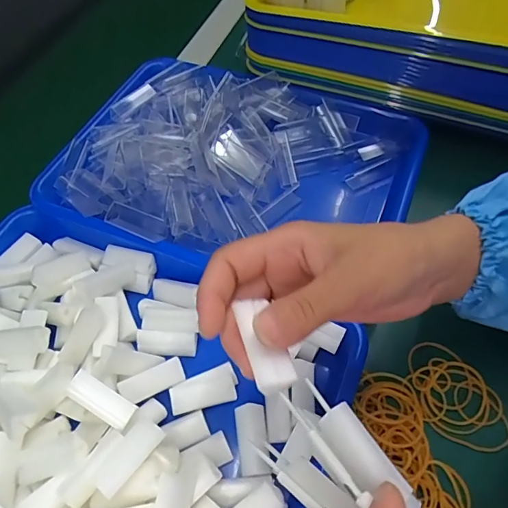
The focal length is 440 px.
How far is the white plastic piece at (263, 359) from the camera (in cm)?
20.7
